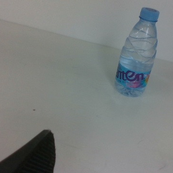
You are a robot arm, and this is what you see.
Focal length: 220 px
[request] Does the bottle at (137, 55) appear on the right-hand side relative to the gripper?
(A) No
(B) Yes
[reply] B
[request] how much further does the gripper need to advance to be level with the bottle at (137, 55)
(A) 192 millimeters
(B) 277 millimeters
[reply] B
